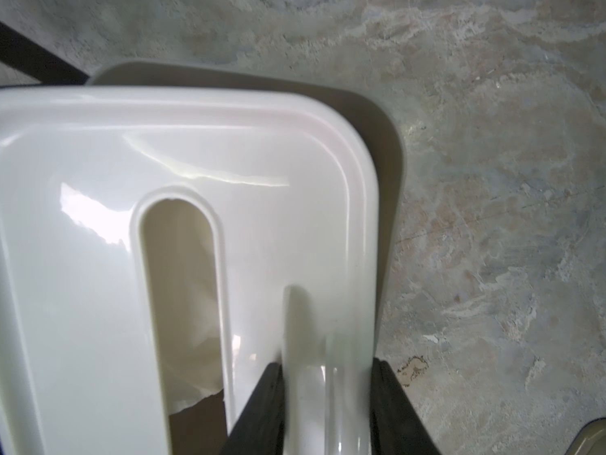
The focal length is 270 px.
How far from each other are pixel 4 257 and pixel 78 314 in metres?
0.027

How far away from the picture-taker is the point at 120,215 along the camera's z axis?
0.299 feet

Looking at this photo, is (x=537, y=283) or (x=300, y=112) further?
(x=537, y=283)

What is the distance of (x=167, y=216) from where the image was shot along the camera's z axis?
0.095 meters

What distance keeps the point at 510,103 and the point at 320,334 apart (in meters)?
0.178

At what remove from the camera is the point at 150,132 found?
86 mm

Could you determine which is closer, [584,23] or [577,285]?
[584,23]

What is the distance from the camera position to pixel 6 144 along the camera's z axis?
8.8 centimetres

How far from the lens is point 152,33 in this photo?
0.170m

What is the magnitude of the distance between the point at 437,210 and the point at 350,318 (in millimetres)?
122

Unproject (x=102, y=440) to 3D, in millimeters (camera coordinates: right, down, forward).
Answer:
(-73, 73, 108)

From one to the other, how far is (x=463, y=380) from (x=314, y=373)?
0.171 meters

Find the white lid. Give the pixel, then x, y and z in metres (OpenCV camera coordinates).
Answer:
(52, 233), at (-0.078, 0.002, 0.092)

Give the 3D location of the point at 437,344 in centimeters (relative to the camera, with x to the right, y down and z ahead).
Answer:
(9.9, 8.0, 19.6)

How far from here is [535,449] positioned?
20.6 centimetres

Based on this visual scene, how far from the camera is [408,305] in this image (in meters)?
0.192

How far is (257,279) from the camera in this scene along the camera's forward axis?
0.092 meters

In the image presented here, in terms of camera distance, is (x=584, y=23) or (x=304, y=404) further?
(x=584, y=23)
